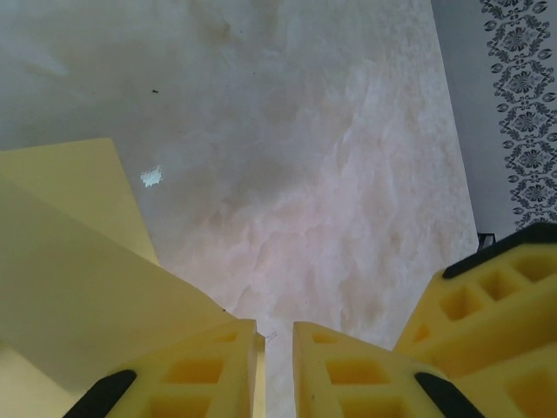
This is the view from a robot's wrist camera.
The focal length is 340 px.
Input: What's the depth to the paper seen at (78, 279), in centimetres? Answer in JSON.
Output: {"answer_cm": 11.1}
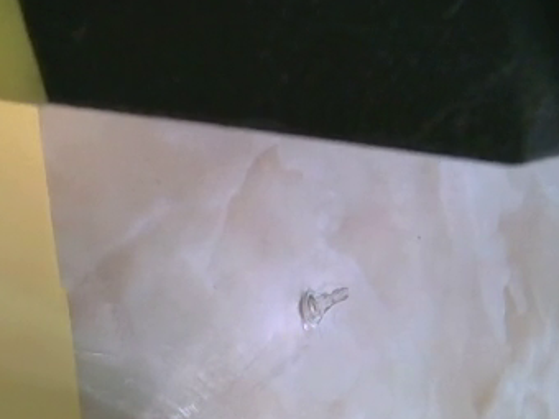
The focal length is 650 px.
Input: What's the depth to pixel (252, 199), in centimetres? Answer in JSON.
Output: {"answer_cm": 11.5}
